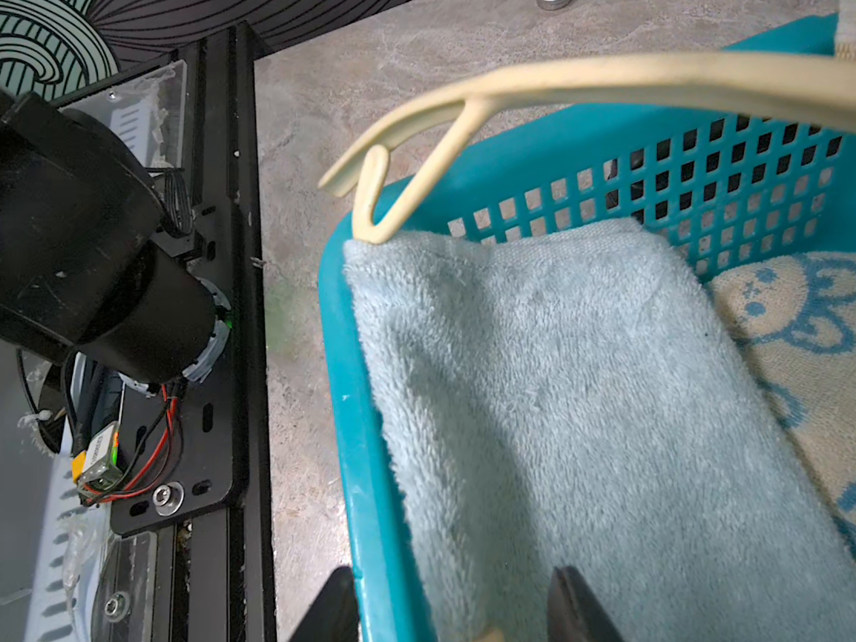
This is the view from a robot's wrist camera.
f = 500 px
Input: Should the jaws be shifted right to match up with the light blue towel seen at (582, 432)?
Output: Yes.
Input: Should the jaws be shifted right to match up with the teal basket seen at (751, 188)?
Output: Yes.
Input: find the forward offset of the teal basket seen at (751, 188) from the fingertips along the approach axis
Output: About 155 mm along the axis.
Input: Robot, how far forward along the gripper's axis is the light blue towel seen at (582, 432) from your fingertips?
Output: That'd be 66 mm.
